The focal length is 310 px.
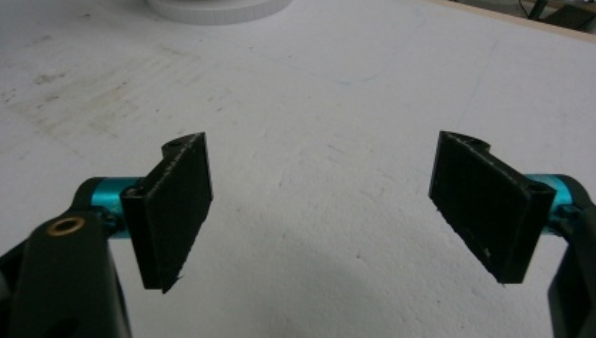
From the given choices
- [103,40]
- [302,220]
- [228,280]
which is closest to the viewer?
[228,280]

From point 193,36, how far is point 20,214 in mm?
201

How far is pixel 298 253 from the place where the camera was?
0.149 meters

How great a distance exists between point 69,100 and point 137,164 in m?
0.095

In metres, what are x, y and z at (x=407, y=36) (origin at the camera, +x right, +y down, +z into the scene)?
(0.103, -0.126, 0.292)

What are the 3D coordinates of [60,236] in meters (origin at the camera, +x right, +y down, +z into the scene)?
(-0.049, 0.014, 0.063)

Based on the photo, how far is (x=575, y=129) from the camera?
211 mm

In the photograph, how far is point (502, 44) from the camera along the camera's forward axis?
0.937 feet

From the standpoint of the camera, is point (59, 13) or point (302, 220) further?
point (59, 13)

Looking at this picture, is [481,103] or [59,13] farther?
[59,13]

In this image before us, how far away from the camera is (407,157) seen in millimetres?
190

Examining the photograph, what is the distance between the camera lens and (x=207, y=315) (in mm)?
130

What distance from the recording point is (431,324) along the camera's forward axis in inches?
5.08

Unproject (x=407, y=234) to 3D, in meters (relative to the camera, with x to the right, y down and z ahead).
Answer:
(0.055, 0.033, 0.156)

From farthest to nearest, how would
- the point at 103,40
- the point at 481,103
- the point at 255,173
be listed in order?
the point at 103,40
the point at 481,103
the point at 255,173

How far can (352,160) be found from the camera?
0.188m

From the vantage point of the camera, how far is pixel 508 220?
7.8 centimetres

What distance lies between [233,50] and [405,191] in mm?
193

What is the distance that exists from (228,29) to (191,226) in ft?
0.843

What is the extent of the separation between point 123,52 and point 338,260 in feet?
0.843

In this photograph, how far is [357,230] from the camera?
157mm

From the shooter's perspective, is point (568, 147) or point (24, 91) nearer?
point (568, 147)
